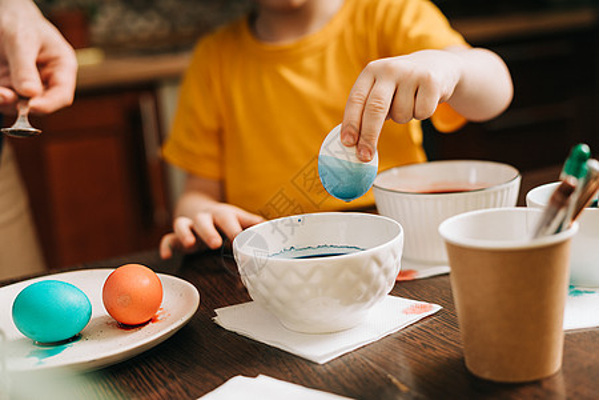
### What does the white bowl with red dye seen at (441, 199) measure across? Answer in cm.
roughly 11.8 centimetres

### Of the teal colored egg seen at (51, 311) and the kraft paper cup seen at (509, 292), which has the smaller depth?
The kraft paper cup sits closer.

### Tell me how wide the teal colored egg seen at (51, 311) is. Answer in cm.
4.3 centimetres wide.

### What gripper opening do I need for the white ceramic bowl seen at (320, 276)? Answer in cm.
It measures about 11.0 centimetres.

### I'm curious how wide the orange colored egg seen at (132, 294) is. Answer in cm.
I'd say 4.4 centimetres.

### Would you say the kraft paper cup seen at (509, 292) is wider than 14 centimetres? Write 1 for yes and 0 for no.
0

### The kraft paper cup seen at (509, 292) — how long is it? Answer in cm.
Probably 10.7 centimetres.

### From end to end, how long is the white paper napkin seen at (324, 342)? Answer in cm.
My estimate is 15.7 centimetres.

